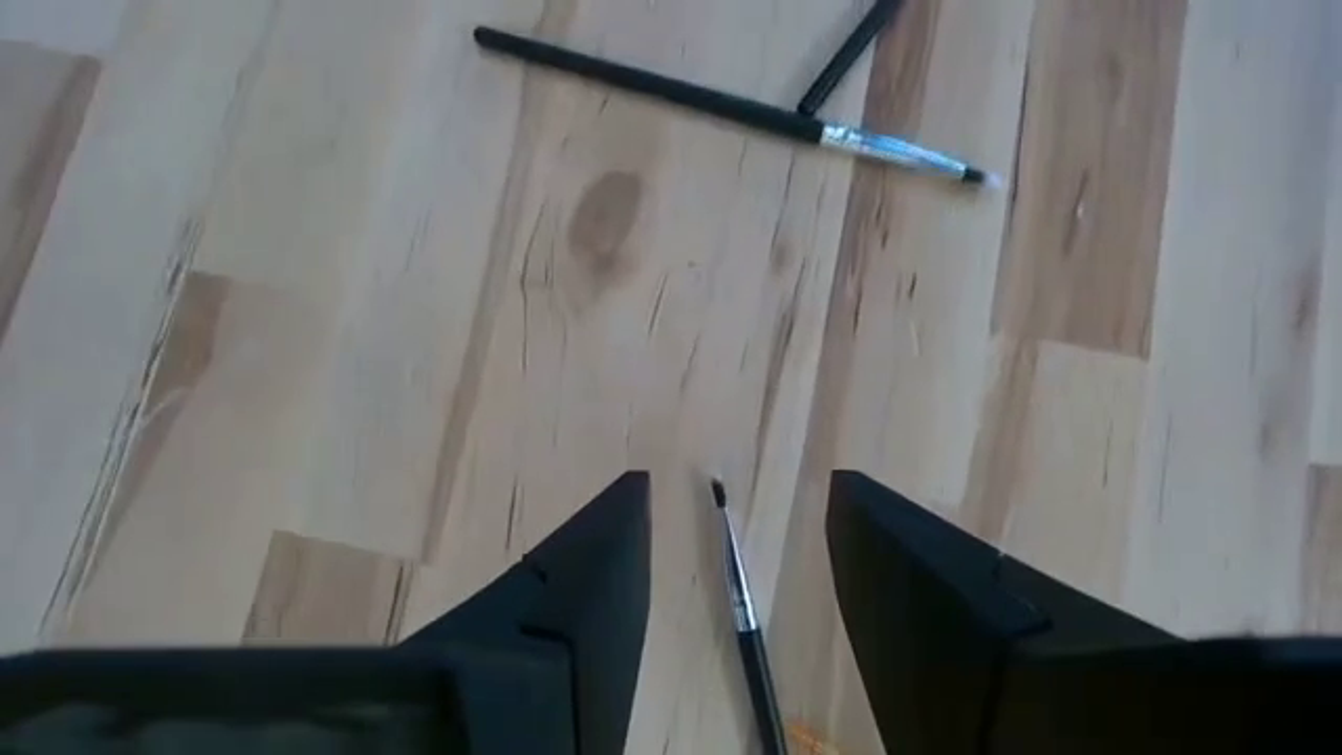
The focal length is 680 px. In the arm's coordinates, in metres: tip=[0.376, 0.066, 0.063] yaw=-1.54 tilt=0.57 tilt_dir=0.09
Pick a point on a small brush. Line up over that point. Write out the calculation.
Small brush: pixel (739, 598)
Where the gripper would land: (735, 503)
Gap right in the image ≈ 0.000 m
Gap up in the image ≈ -0.024 m
Image right, in the arm's axes = (cos(yaw), sin(yaw)) = (cos(-1.54), sin(-1.54)) = (0.031, -1.000)
Image up, in the arm's axes = (-sin(yaw), cos(yaw)) = (1.000, 0.031)
Move = gap right * image right + gap up * image up = 0.000 * (0.031, -1.000) + (-0.024) * (1.000, 0.031) = (-0.024, -0.001) m
Goal = tip + move = (0.376, 0.066) + (-0.024, -0.001) = (0.352, 0.065) m
Length of the move = sqrt((-0.024)^2 + (-0.001)^2) = 0.024 m
Lined up before moving (within 0.02 m)? 0.024 >= 0.02, so no
